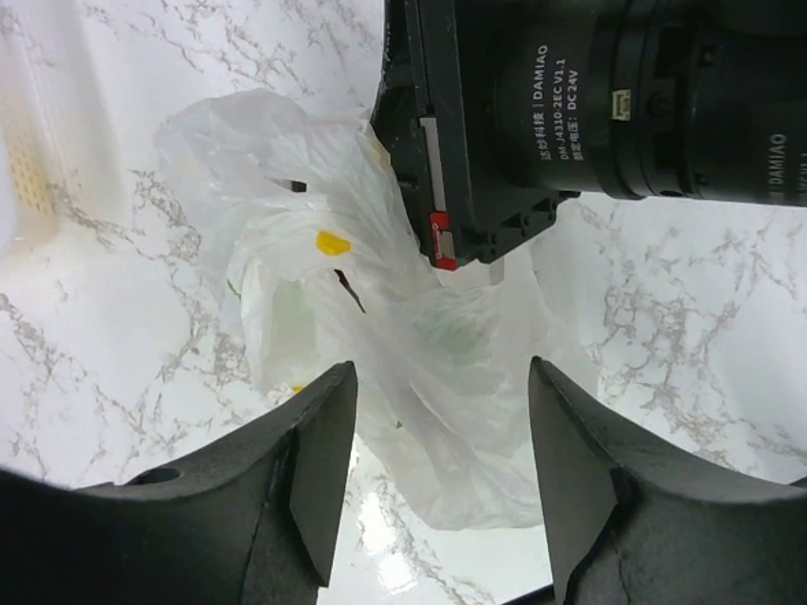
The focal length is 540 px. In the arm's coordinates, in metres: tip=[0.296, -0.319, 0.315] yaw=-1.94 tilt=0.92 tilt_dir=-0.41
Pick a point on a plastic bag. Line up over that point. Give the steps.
Plastic bag: at (443, 353)
Where the gripper would land: (434, 362)
Error right in the picture ≈ 0.004 m
Error up in the picture ≈ 0.004 m
Picture right, in the arm's axes = (cos(yaw), sin(yaw)) = (cos(-1.94), sin(-1.94)) = (-0.361, -0.933)
Picture up, in the arm's axes = (-sin(yaw), cos(yaw)) = (0.933, -0.361)
Move = error right · picture right + error up · picture up = 0.004 · (-0.361, -0.933) + 0.004 · (0.933, -0.361) = (0.002, -0.005) m
New position = tip + move = (0.296, -0.319) + (0.002, -0.005) = (0.298, -0.324) m
Distance to move = √(0.002² + (-0.005)²) = 0.005 m
Already lined up (within 0.02 m)? 0.005 < 0.02, so yes
